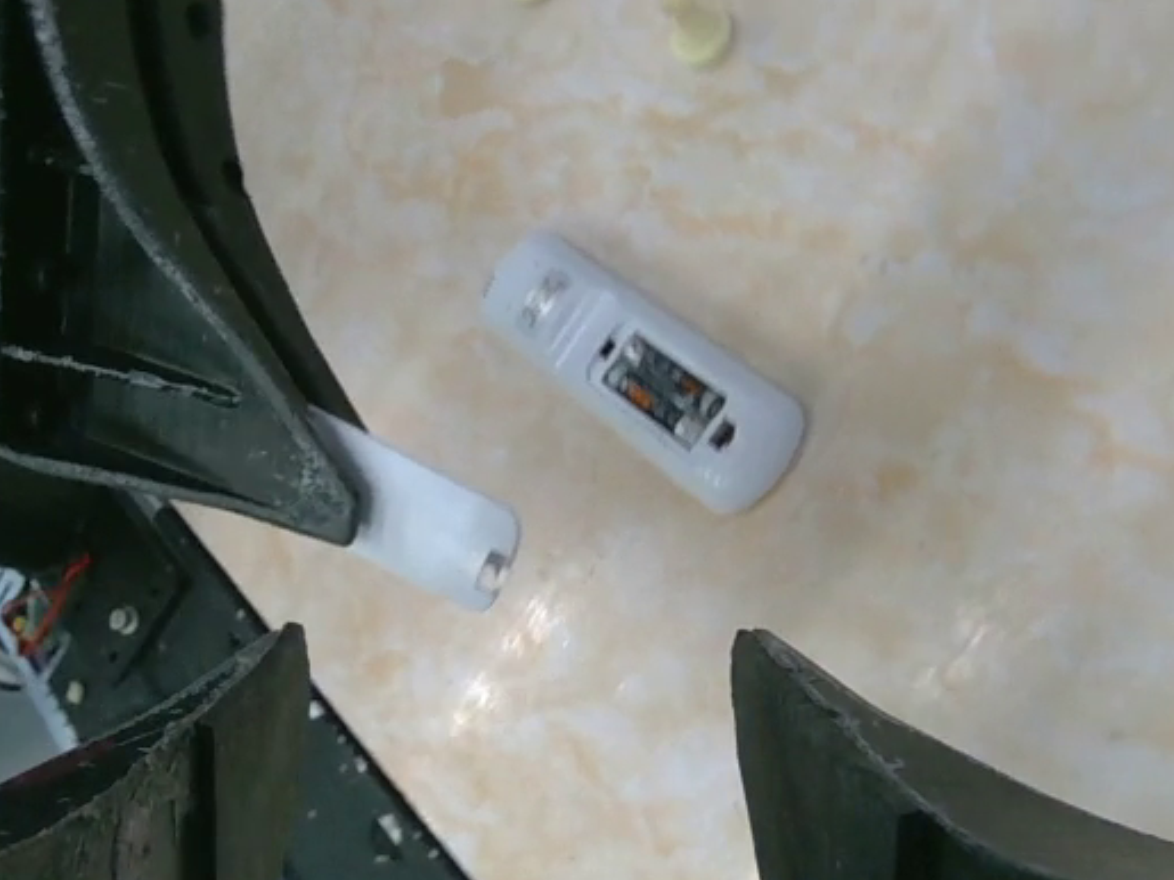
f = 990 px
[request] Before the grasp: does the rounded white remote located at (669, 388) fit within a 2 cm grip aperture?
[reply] No
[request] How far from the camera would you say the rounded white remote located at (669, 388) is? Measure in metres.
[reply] 0.340
